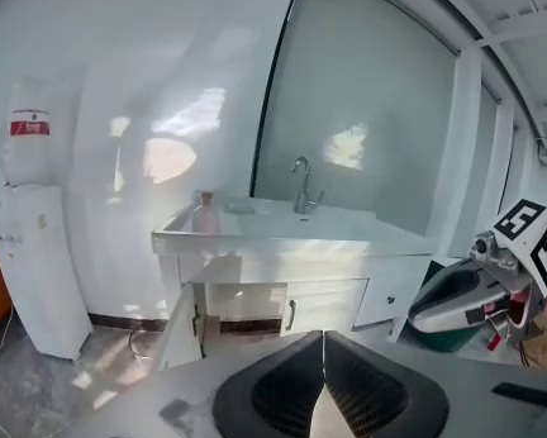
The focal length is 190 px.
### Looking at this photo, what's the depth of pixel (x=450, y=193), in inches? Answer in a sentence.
From the look of it, pixel (x=450, y=193) is 47.2 inches from the camera.

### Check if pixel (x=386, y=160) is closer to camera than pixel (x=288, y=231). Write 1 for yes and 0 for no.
0

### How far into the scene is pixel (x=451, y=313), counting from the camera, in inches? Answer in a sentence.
Pixel (x=451, y=313) has a depth from the camera of 4.8 inches.

